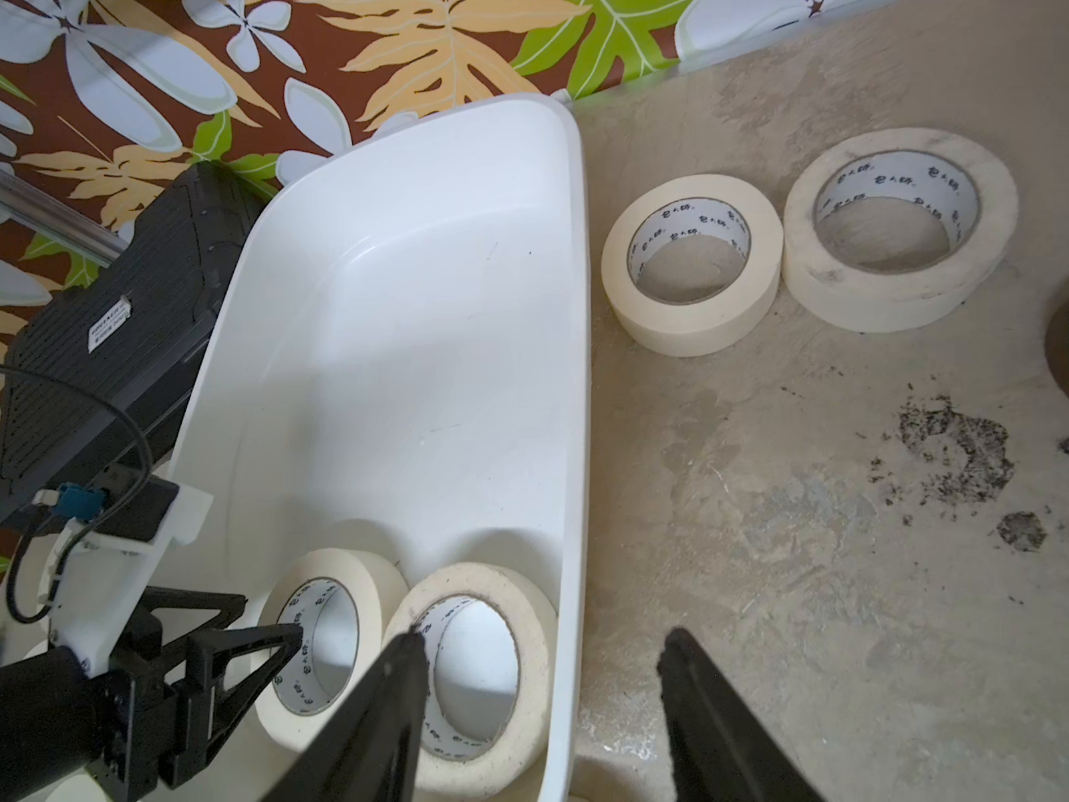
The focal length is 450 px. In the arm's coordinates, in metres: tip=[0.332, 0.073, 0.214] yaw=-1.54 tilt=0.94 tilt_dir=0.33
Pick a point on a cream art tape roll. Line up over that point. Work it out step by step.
Cream art tape roll: at (466, 766)
Where the gripper would land: (667, 631)
Gap right in the picture ≈ -0.106 m
Gap up in the picture ≈ -0.063 m
Picture right, in the arm's axes = (cos(yaw), sin(yaw)) = (cos(-1.54), sin(-1.54)) = (0.031, -1.000)
Picture up, in the arm's axes = (-sin(yaw), cos(yaw)) = (1.000, 0.031)
Move = gap right · picture right + gap up · picture up = -0.106 · (0.031, -1.000) + (-0.063) · (1.000, 0.031) = (-0.066, 0.104) m
Goal = tip + move = (0.332, 0.073) + (-0.066, 0.104) = (0.266, 0.177) m
Length of the move = √((-0.066)² + 0.104²) = 0.123 m
Already lined up (within 0.02 m)? 0.123 ≥ 0.02, so no
